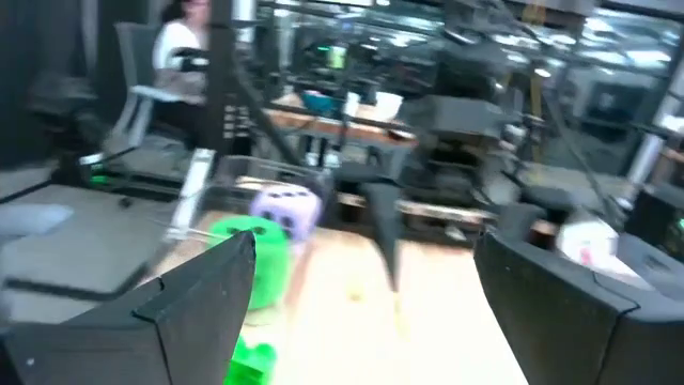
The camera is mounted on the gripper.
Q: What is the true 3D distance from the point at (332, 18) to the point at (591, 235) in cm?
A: about 342.6 centimeters
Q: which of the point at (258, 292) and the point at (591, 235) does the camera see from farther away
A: the point at (591, 235)
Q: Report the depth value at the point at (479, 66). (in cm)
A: about 27.2 centimeters
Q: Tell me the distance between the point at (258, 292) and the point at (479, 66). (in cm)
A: about 30.3 centimeters
